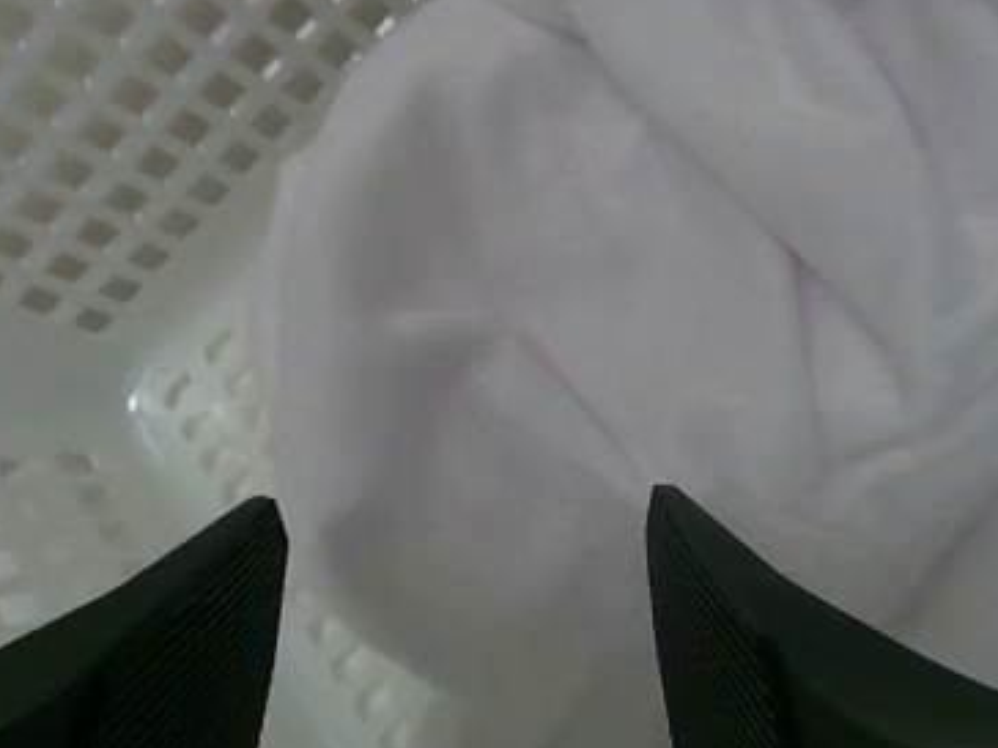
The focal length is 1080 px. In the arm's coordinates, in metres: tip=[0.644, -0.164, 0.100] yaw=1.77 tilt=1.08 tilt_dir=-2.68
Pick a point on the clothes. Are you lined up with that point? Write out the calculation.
Clothes: at (769, 201)
Where the gripper would land if lowered straight down: (569, 518)
Error right in the image ≈ 0.038 m
Error up in the image ≈ 0.047 m
Image right, in the arm's axes = (cos(yaw), sin(yaw)) = (cos(1.77), sin(1.77)) = (-0.198, 0.980)
Image up, in the arm's axes = (-sin(yaw), cos(yaw)) = (-0.980, -0.198)
Move = error right × image right + error up × image up = 0.038 × (-0.198, 0.980) + 0.047 × (-0.980, -0.198) = (-0.054, 0.028) m
New position = tip + move = (0.644, -0.164) + (-0.054, 0.028) = (0.590, -0.136) m
Length of the move = √((-0.054)² + 0.028²) = 0.061 m
Lined up (within 0.02 m)? 0.061 ≥ 0.02, so no
